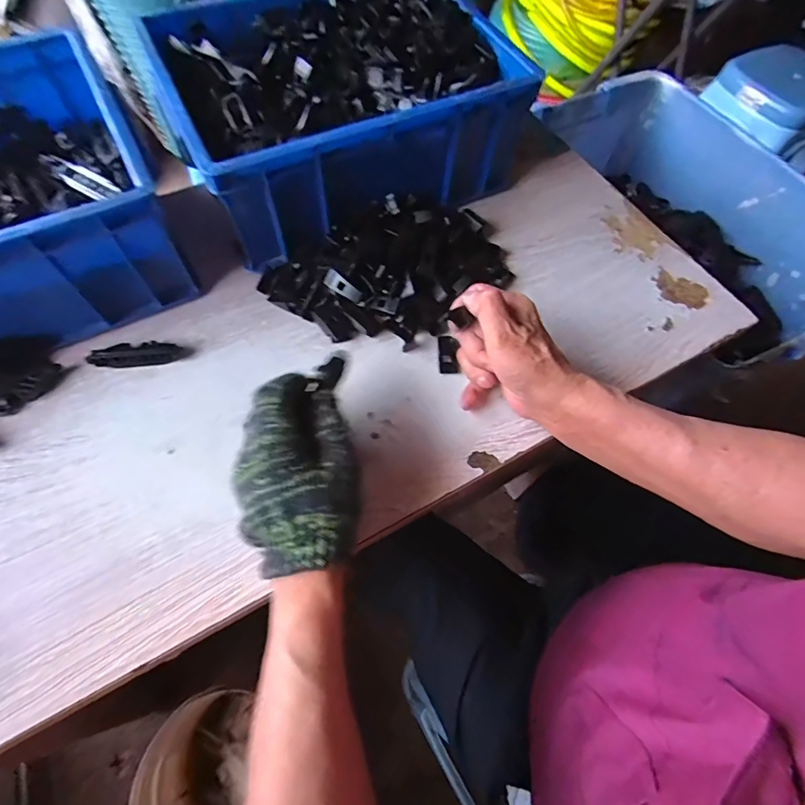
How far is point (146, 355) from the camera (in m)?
0.409
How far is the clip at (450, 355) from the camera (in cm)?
43.1
